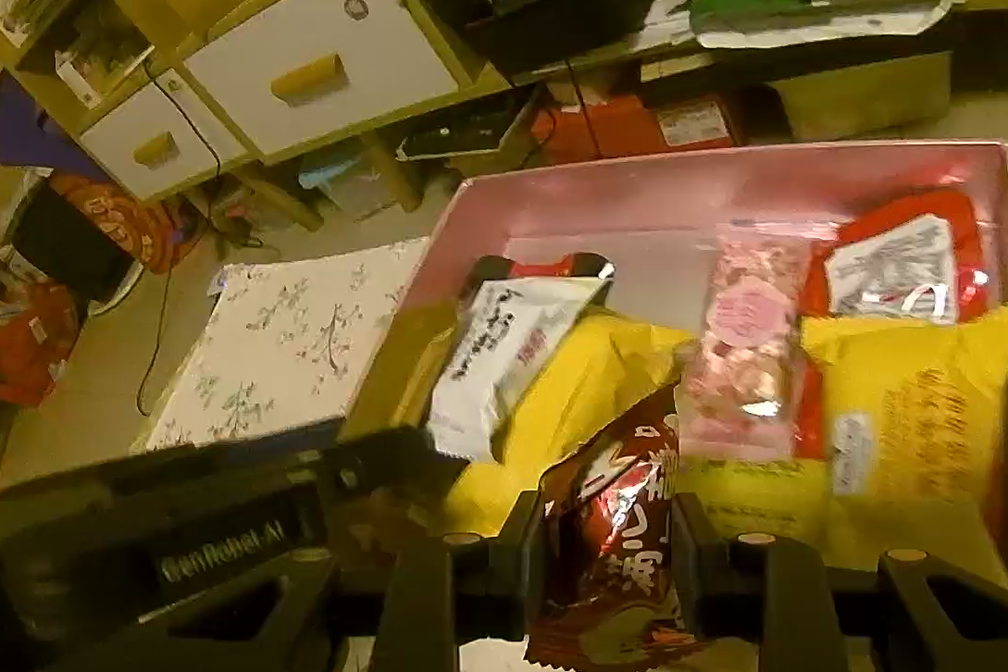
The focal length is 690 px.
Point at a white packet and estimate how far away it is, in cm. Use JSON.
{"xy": [502, 360], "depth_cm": 22.3}
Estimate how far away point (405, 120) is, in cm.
82.1
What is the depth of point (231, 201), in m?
1.034
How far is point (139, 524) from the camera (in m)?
0.123
